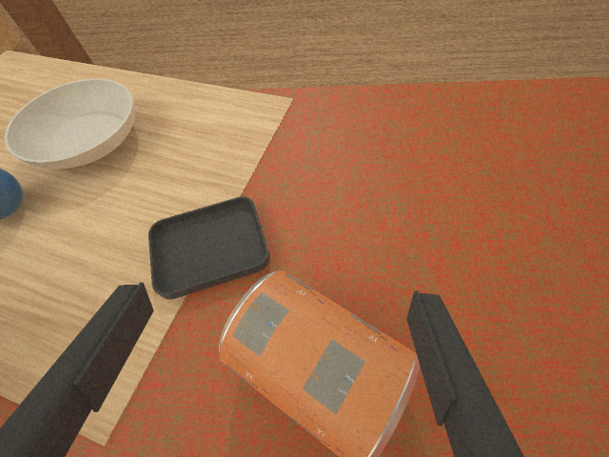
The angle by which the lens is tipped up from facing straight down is 32 deg.
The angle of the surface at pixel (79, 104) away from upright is 48 deg.
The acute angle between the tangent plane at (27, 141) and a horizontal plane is 50 deg.
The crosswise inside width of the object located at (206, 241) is 75 millimeters.
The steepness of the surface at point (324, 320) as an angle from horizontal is 27 deg.
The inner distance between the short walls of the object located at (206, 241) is 98 millimeters.
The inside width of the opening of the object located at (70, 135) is 133 millimeters.
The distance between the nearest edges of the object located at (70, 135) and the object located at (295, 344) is 247 millimeters.
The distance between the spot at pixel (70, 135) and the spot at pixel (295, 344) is 388 millimeters.
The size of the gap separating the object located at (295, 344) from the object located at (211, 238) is 32 millimeters.
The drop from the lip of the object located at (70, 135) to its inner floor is 29 millimeters.
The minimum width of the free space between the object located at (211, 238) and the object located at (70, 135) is 110 millimeters.
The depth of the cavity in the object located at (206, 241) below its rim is 9 millimeters.
